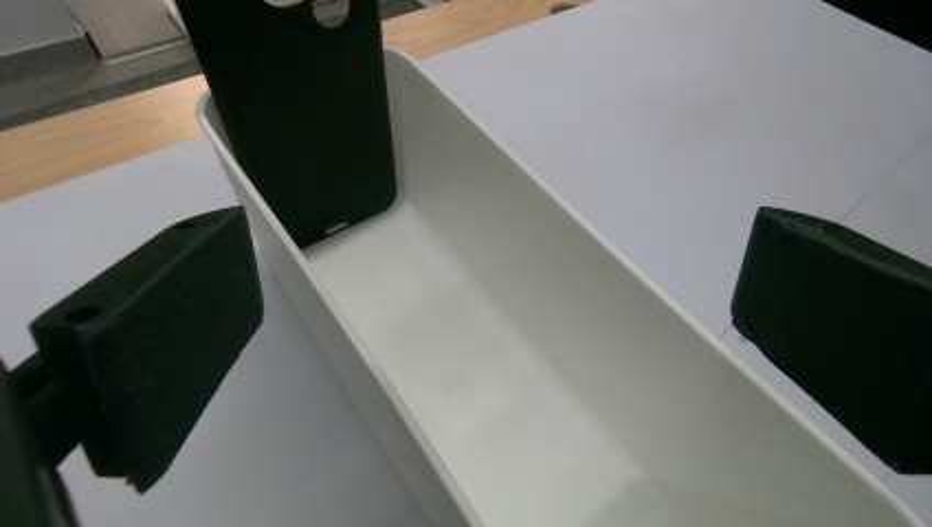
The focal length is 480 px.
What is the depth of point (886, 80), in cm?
44.4
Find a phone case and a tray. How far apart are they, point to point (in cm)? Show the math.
Phone case: at (297, 110), depth ≈ 21.6 cm
Tray: at (649, 319), depth ≈ 16.7 cm
Gap in the image plane ≈ 16.6 cm
Depth gap = 21.6 − 16.7 = 4.9 cm
Total distance = √(gap in the image plane² + depth gap²) = √(16.6² + 4.9²) = 17.3 cm
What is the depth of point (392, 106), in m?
0.246
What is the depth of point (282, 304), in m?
0.245
